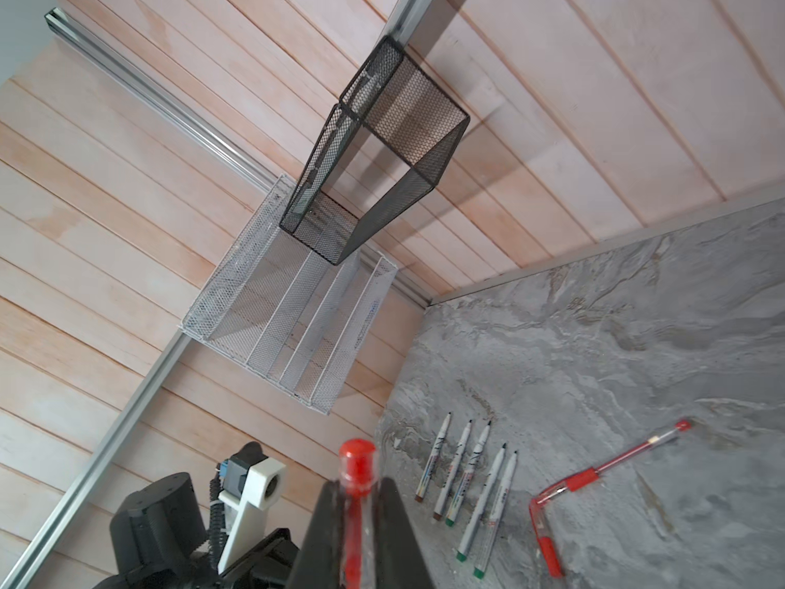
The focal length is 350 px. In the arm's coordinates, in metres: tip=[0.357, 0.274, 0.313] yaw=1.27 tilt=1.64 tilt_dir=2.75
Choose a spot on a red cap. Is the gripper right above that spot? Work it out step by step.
Red cap: pixel (357, 454)
Spot straight below the gripper: below the picture
Error right in the picture ≈ 0.012 m
Error up in the picture ≈ 0.001 m
Picture right, in the arm's axes = (cos(yaw), sin(yaw)) = (cos(1.27), sin(1.27)) = (0.296, 0.955)
Picture up, in the arm's axes = (-sin(yaw), cos(yaw)) = (-0.955, 0.296)
Move = error right * picture right + error up * picture up = 0.012 * (0.296, 0.955) + 0.001 * (-0.955, 0.296) = (0.003, 0.012) m
New position = tip + move = (0.357, 0.274) + (0.003, 0.012) = (0.360, 0.286) m
Length of the move = sqrt(0.003^2 + 0.012^2) = 0.012 m
Lined up (within 0.02 m)? 0.012 < 0.02, so yes
